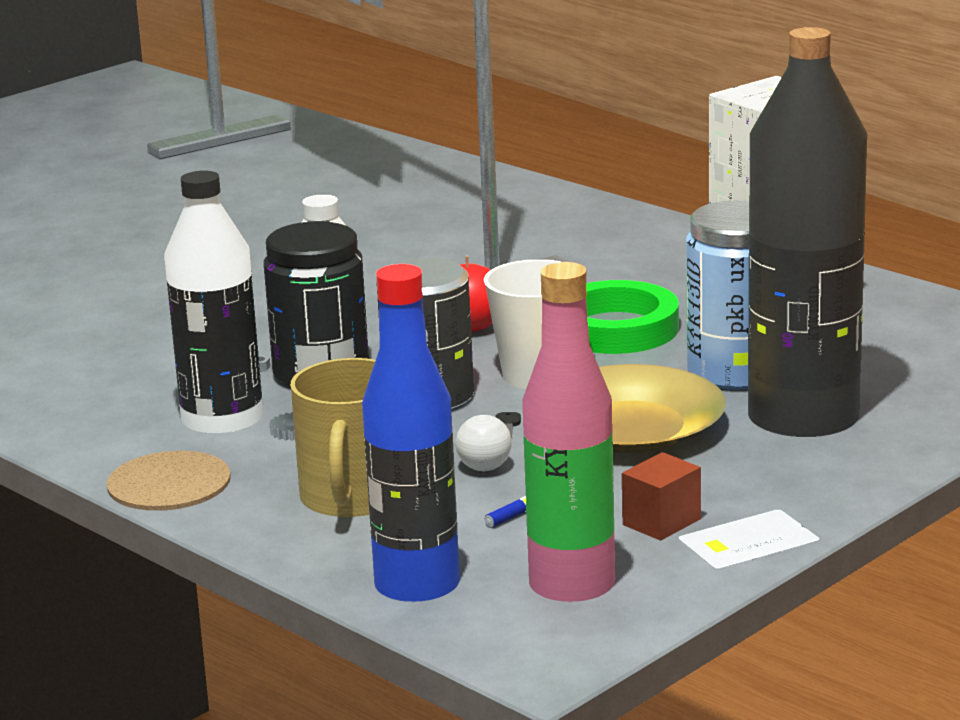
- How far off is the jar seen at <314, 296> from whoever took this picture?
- The camera is 6.1 ft from the jar seen at <314, 296>.
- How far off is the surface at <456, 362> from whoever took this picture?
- The camera is 6.1 ft from the surface at <456, 362>.
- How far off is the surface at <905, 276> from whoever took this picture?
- The camera is 6.9 ft from the surface at <905, 276>.
